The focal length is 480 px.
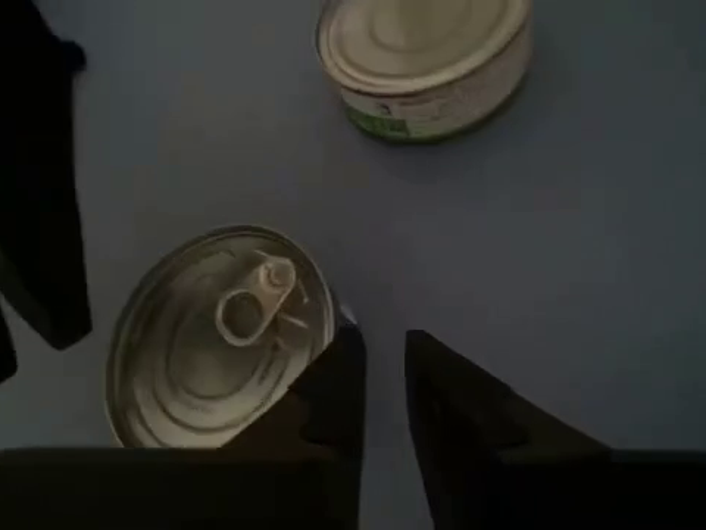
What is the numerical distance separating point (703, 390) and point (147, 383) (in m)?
0.167

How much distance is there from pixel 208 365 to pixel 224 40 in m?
0.205

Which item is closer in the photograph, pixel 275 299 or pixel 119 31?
pixel 275 299

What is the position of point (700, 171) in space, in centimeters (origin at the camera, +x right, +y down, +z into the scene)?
(11.8, -3.2, 16.1)

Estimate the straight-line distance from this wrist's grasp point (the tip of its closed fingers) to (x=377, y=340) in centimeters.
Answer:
6.4

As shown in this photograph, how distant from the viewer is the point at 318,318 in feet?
0.474

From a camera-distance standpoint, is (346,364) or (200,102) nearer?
(346,364)

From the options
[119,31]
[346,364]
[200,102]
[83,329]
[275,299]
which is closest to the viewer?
[346,364]

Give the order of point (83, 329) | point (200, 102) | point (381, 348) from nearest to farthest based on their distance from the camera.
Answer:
point (83, 329) < point (381, 348) < point (200, 102)

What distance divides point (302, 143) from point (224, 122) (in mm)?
51

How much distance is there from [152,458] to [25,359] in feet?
0.783

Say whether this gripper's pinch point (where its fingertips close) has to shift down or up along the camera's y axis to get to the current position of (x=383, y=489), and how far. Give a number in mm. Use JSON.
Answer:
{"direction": "down", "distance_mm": 52}

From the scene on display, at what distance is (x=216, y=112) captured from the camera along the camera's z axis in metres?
0.250

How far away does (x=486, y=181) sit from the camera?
185mm

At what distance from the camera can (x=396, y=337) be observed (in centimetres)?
17.2

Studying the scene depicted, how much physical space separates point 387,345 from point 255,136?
0.126 metres

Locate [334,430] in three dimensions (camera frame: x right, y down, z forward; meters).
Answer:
(-0.002, 0.021, 0.061)

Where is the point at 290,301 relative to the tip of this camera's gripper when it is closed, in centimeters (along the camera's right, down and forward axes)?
(-2.8, -0.9, 3.8)

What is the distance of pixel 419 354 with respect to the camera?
3.57 inches

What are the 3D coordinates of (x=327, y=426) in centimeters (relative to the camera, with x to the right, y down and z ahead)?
(-0.3, 2.1, 6.2)

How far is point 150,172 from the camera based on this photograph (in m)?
0.248

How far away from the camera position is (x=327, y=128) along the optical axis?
0.724 feet

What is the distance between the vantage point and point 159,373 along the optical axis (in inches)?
5.91

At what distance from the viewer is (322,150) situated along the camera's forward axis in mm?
217

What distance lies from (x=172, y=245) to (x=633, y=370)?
7.55 inches

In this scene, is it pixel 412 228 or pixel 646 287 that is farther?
pixel 412 228

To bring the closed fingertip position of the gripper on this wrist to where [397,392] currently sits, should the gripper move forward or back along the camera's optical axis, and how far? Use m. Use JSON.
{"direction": "forward", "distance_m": 0.054}
